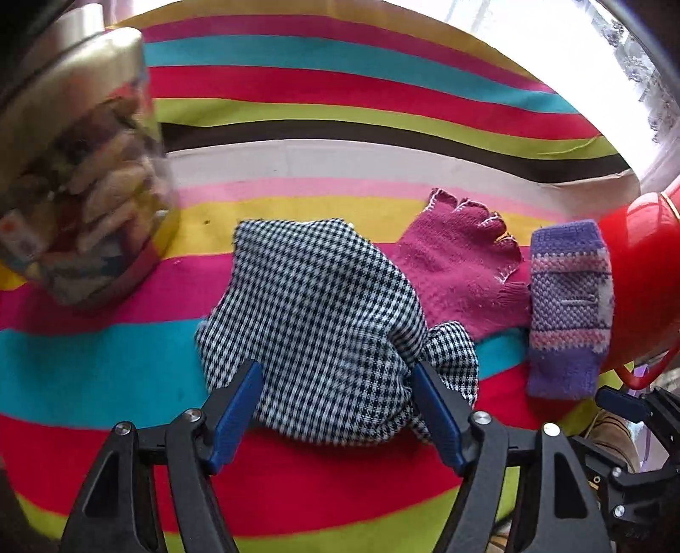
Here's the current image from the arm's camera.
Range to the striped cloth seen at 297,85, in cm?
25.6 centimeters

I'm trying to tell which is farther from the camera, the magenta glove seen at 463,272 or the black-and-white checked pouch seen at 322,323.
the magenta glove

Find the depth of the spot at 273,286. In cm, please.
12.2 centimeters

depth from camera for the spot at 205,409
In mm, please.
74 millimeters

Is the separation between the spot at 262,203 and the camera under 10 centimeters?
nope

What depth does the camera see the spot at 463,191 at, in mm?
225 millimeters

